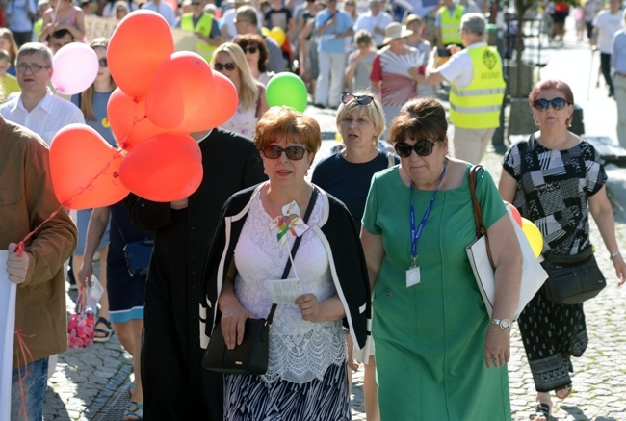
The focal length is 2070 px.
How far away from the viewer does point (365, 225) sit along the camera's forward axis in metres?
8.95

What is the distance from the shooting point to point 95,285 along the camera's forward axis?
37.8 feet

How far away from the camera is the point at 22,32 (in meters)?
37.9

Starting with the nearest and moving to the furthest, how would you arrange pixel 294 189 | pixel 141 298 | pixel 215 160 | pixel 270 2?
pixel 294 189 < pixel 215 160 < pixel 141 298 < pixel 270 2

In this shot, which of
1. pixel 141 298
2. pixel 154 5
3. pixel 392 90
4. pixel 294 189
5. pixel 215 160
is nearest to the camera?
pixel 294 189

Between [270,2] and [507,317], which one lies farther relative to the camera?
[270,2]

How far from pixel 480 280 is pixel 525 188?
312 cm

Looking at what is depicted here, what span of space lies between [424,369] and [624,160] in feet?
50.4

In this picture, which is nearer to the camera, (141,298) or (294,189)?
(294,189)

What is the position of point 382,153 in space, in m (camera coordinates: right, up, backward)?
(0.39, 0.31, -11.44)

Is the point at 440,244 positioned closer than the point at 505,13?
Yes

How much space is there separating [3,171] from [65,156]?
425 mm

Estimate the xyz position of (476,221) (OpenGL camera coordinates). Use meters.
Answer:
(0.68, -0.04, -8.54)

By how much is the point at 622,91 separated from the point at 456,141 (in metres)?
7.21

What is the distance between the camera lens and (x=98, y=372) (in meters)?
13.4

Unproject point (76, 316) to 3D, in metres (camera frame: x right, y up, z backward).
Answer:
(-1.34, -0.60, -11.71)

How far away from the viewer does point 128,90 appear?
8.86 metres

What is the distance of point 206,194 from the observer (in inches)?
371

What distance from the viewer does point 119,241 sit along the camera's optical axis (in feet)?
38.1

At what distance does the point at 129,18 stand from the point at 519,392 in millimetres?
4747

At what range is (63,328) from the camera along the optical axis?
27.5ft

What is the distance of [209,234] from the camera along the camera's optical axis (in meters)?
9.42

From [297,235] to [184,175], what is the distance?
0.74 meters
